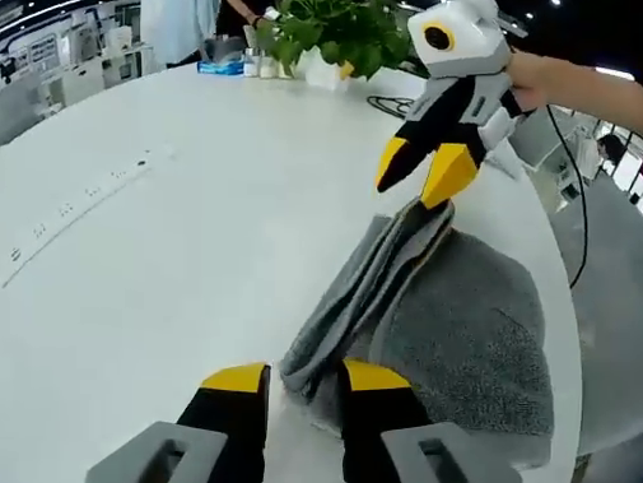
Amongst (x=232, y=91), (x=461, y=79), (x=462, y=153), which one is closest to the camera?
(x=462, y=153)

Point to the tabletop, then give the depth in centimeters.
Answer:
[134, 275], 17.2 centimeters

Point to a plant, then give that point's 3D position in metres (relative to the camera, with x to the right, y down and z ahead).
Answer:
(331, 27), at (0.025, -0.475, 0.461)

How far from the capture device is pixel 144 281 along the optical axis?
172 mm

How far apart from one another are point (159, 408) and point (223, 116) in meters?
0.43

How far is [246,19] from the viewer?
104.4 cm

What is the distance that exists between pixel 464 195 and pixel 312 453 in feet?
1.20

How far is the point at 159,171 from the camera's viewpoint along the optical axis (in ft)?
0.88

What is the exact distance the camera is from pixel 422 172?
1.213 feet

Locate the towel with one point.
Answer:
(452, 326)

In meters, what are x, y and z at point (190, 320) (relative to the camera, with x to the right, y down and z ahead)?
(-0.088, 0.053, 0.161)

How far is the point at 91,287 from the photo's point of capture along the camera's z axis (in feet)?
0.51

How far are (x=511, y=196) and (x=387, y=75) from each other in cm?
96.6

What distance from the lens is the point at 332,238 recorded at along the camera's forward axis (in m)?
0.24

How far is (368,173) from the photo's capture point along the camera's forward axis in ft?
1.09

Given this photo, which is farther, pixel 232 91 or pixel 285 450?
pixel 232 91

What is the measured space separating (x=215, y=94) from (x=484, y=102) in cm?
52.9

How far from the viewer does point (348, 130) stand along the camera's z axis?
429 millimetres

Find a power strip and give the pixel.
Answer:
(70, 205)

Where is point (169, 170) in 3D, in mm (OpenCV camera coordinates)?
(-177, -84, 273)

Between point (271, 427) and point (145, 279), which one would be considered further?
point (145, 279)
